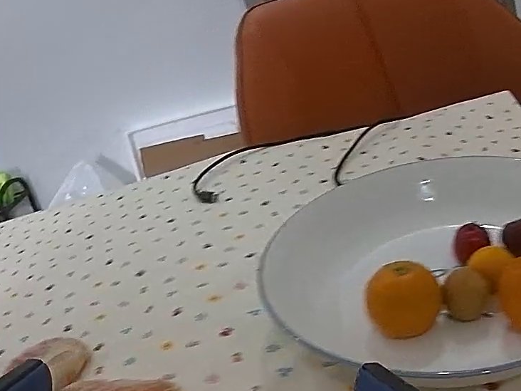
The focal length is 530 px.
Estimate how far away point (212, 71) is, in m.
1.760
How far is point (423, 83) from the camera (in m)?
0.692
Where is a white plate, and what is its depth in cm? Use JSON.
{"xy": [404, 211], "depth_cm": 33.7}
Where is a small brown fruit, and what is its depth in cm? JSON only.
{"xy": [463, 288], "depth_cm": 23.9}
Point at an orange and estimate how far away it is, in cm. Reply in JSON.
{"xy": [404, 295], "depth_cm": 24.3}
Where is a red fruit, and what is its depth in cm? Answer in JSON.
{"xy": [471, 237], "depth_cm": 27.6}
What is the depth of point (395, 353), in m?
0.247
